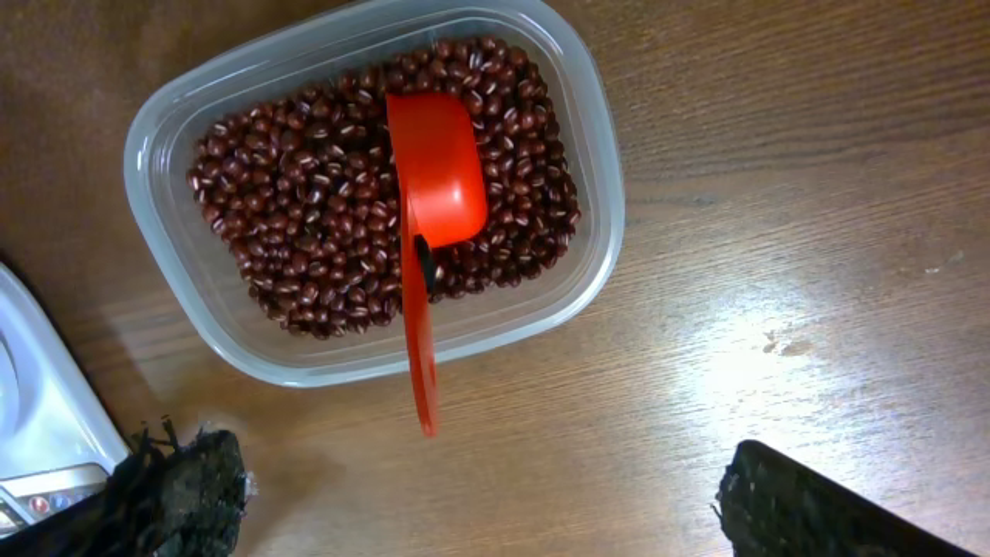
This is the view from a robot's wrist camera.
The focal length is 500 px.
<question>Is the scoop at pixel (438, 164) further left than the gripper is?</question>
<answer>yes</answer>
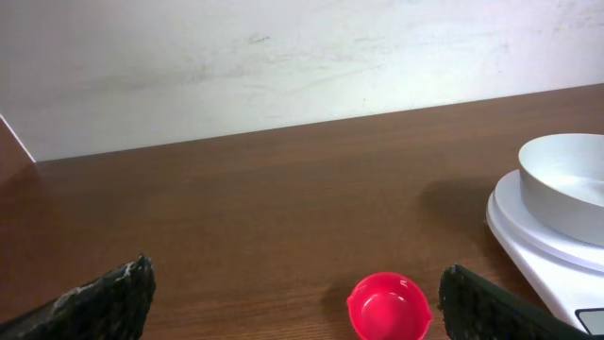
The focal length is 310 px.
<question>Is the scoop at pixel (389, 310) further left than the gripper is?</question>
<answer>no</answer>
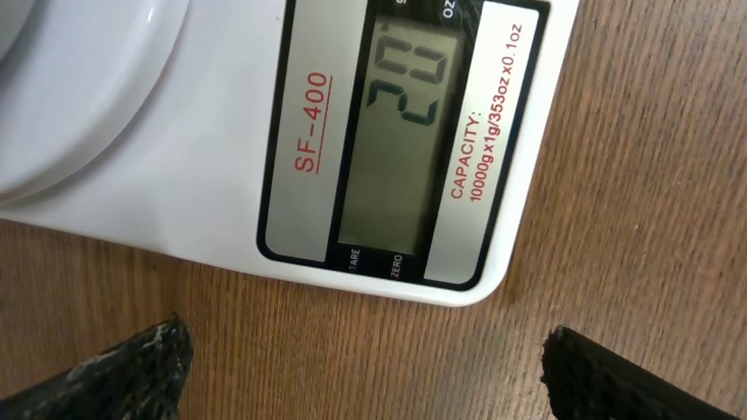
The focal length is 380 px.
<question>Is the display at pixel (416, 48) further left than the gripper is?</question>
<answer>no</answer>
